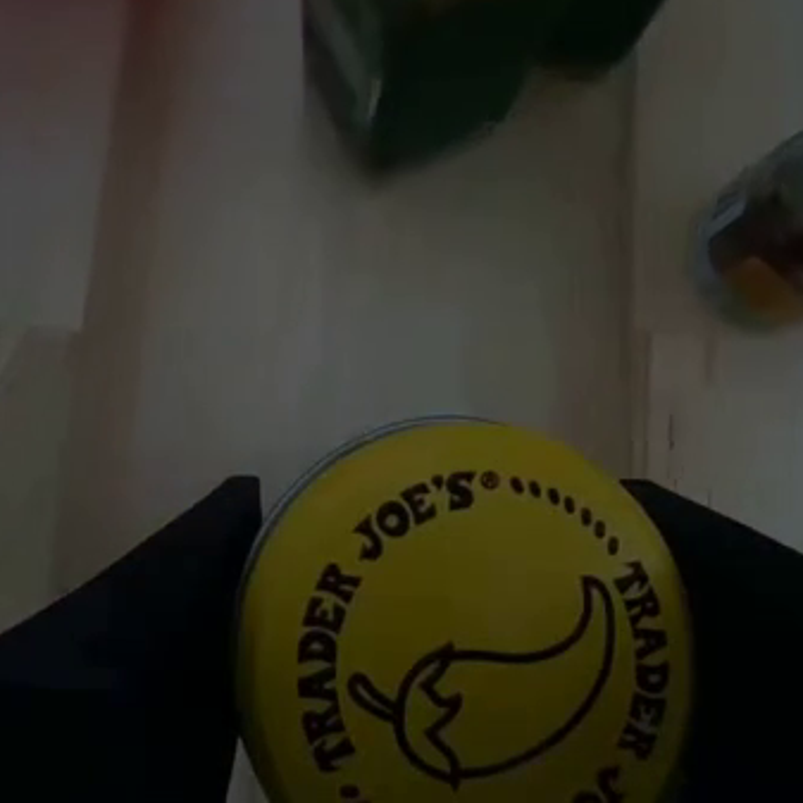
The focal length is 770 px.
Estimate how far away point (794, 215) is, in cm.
16.2
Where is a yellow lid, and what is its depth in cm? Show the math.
Pixel: (465, 639)
Endpoints: (241, 612), (685, 612)
Size in pixels = 685 − 241 = 444 px
Actual size ≈ 4.3 cm
Distance from the camera = focal length × actual size / size in pixels = 770 × 4.3 / 444 = 7.5 cm
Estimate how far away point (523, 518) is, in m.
0.074
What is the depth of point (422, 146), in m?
0.190
